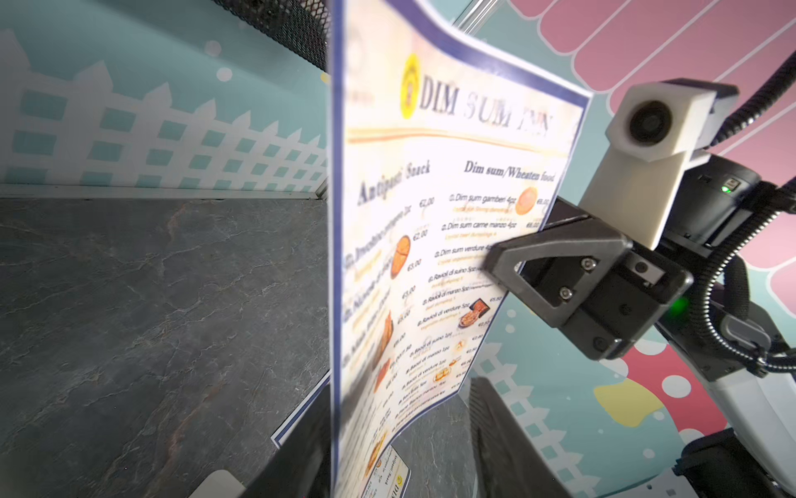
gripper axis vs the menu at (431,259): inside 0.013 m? no
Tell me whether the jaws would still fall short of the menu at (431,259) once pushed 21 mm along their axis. yes
